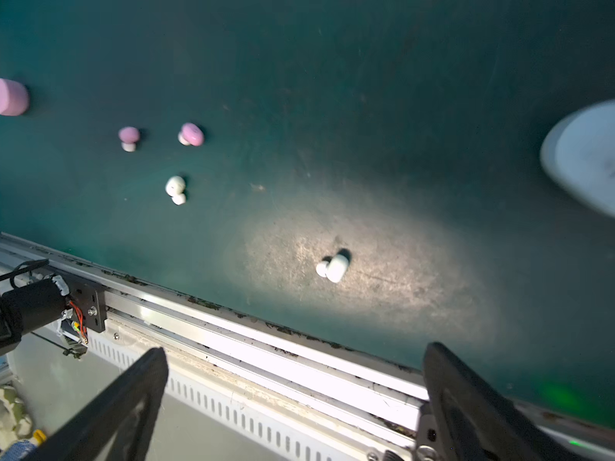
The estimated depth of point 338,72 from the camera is 18.8 cm.
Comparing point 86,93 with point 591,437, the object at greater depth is point 86,93.
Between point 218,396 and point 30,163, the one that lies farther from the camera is point 30,163.
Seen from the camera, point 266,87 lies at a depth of 20.9 cm.
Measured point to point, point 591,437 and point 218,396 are 31.2 cm apart.
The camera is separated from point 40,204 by 37.8 cm.
